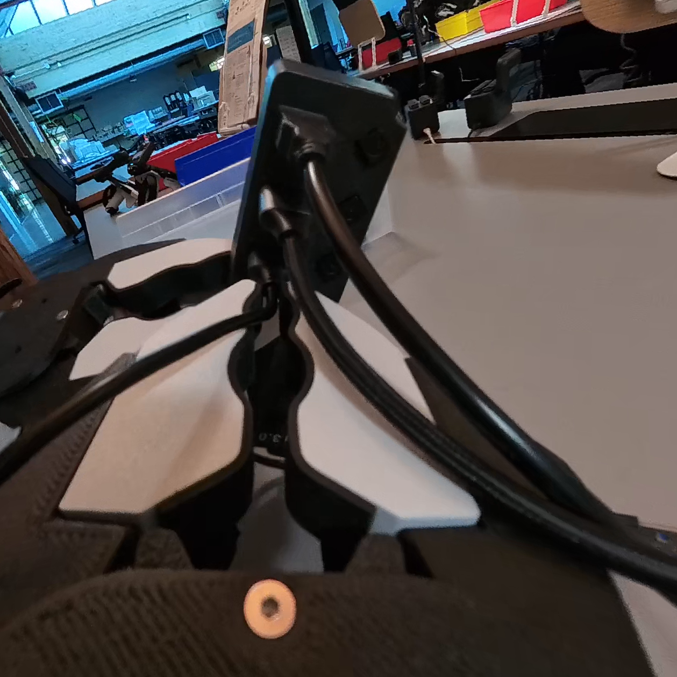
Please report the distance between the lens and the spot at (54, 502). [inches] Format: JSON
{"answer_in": 2.4}
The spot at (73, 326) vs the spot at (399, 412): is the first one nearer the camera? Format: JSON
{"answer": false}
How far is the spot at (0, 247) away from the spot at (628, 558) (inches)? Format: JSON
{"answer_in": 78.9}
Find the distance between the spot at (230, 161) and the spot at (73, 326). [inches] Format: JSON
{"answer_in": 33.3}
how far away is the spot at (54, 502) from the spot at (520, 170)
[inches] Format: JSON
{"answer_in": 21.9}
